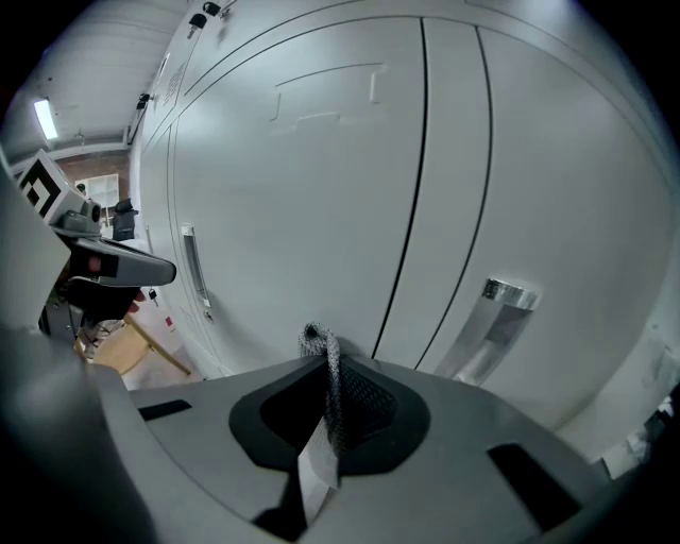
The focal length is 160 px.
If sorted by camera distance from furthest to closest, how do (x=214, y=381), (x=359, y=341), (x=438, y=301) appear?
(x=359, y=341), (x=438, y=301), (x=214, y=381)

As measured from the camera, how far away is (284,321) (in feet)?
0.42

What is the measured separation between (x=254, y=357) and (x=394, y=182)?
0.738ft

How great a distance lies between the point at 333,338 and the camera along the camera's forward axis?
4.16 inches

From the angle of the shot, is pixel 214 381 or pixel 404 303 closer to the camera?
pixel 214 381

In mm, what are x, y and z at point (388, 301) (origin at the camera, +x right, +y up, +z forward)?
(29, -16, 92)

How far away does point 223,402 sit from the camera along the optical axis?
1.64 inches

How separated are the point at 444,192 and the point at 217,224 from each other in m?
0.17

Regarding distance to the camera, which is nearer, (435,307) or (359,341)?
(435,307)

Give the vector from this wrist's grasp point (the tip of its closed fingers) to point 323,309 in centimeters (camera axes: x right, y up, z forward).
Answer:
(-0.4, 2.8, 0.4)

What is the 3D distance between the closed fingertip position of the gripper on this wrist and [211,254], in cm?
14.6

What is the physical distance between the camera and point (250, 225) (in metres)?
0.11

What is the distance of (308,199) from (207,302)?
19.6 centimetres

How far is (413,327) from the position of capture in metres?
0.09

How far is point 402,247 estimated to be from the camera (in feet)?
0.26

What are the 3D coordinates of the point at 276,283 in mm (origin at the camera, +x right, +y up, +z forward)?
(-47, -7, 118)

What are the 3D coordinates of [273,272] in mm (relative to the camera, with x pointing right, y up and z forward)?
(-49, 1, 115)

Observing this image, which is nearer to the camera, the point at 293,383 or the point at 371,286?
the point at 293,383

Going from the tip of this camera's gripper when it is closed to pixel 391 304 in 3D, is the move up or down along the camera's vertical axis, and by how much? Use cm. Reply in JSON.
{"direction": "up", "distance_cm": 3.5}

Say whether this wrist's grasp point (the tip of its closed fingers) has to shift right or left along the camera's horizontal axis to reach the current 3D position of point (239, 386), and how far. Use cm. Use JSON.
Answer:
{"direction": "left", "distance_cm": 3.6}

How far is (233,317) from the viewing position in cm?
16.0

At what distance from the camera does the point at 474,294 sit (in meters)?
0.07

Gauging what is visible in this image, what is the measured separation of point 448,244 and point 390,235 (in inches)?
1.18

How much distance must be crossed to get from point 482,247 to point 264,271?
5.58 inches

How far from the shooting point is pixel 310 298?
0.11 m

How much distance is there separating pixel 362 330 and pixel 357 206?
0.259 ft

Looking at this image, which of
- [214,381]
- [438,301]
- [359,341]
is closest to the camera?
[214,381]
